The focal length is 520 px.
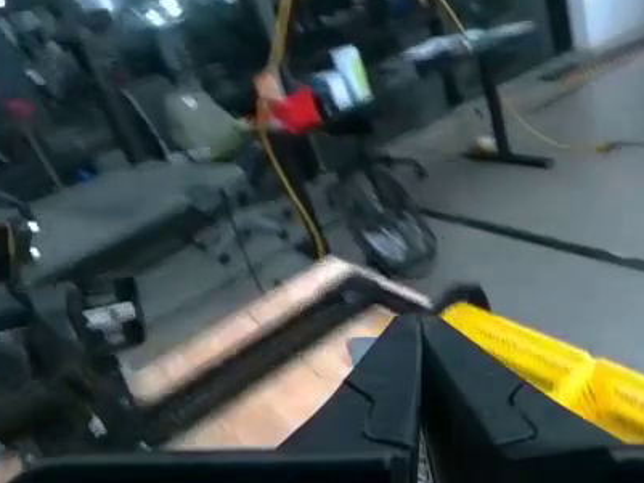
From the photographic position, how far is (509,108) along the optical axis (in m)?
4.277

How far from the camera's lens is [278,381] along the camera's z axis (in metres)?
0.608

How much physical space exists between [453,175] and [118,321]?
3297 mm

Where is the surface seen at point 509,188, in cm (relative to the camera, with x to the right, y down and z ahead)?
(111.8, -31.5, 299.1)

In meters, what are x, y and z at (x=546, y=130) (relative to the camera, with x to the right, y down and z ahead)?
(1.606, -0.792, 3.564)

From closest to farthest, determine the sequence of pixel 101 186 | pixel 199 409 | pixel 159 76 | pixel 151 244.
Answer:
1. pixel 199 409
2. pixel 151 244
3. pixel 101 186
4. pixel 159 76

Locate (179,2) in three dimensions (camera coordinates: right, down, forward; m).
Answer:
(-0.947, -1.603, 3.596)

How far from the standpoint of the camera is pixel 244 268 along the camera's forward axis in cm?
317.4

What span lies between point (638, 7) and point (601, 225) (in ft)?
11.324

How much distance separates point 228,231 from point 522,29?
2.299 meters

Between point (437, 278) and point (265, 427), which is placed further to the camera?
point (437, 278)

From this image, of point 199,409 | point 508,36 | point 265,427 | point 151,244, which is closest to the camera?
point 265,427

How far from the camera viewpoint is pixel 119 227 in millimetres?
960

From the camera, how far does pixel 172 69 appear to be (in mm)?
3680

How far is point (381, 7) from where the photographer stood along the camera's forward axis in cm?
397.7

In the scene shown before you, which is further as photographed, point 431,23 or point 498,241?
point 431,23

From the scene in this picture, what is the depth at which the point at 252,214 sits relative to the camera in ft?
12.302

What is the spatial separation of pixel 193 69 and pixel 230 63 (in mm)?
259

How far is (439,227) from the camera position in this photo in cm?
286.3

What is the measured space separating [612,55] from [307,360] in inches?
199.50

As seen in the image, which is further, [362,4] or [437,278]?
[362,4]

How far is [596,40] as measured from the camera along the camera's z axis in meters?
4.660

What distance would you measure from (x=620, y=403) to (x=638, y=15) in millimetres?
5459
